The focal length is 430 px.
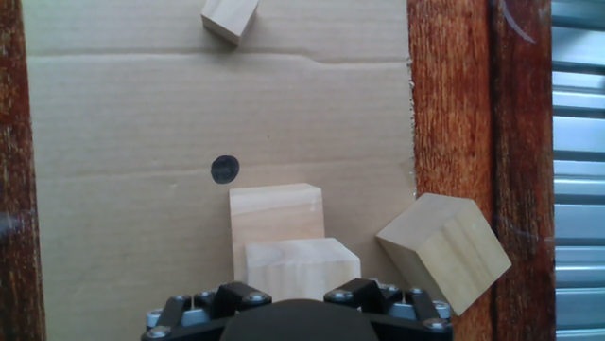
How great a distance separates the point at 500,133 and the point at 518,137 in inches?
0.71

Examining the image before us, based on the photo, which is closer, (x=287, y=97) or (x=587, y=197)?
(x=287, y=97)

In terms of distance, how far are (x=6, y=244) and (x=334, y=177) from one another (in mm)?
247

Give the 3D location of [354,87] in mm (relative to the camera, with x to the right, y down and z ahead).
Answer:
(39, -64, 346)

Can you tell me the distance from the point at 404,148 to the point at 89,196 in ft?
0.811

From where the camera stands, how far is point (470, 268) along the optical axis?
1.005 ft

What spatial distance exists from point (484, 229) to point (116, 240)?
269mm

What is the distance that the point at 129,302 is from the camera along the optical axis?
322 mm

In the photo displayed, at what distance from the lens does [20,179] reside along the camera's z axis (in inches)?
12.21

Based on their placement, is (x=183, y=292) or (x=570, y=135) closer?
(x=183, y=292)

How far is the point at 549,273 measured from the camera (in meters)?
0.391

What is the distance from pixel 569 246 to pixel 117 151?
39.8 centimetres

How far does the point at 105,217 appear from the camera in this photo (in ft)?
1.039

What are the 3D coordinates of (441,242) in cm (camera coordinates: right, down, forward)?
(9.5, 5.3, 29.9)

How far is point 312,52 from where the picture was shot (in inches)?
13.31

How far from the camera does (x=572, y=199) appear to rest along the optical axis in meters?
0.392

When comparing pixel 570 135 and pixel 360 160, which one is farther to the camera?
pixel 570 135

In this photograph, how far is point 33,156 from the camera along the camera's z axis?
1.017ft

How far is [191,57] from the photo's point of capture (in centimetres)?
32.2

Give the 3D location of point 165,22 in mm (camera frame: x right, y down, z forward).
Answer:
(-103, -107, 318)

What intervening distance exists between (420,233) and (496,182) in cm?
11.4
